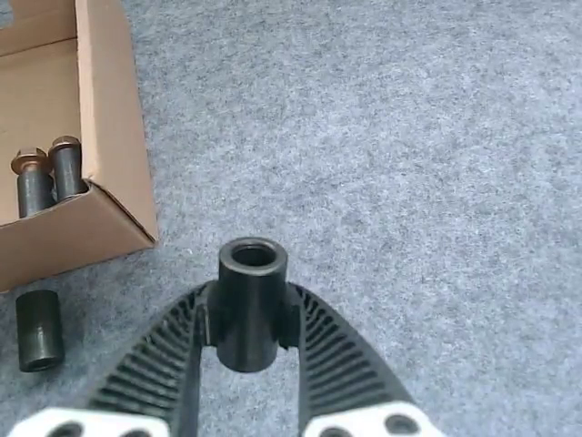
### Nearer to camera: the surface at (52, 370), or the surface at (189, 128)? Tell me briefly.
the surface at (52, 370)

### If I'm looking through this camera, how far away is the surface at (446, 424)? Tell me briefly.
About 7 inches.

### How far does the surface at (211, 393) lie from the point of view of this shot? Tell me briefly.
Its depth is about 7 inches.

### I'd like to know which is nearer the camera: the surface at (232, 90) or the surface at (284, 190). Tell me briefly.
That would be the surface at (284, 190).

